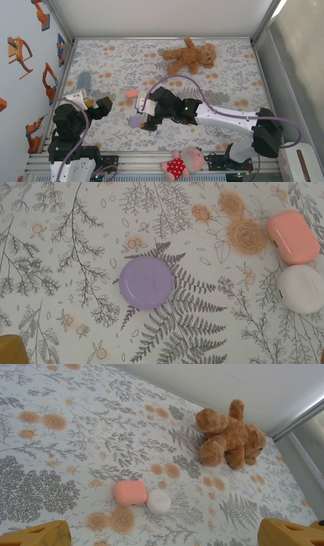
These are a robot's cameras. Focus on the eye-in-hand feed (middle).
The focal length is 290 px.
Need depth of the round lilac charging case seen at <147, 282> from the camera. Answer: 27 centimeters
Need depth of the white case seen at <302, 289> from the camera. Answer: 29 centimeters
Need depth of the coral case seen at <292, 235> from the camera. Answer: 31 centimeters
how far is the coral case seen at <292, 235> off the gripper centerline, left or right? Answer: Right 13 centimeters
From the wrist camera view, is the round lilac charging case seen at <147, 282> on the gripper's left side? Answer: Yep
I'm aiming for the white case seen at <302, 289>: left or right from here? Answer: Right
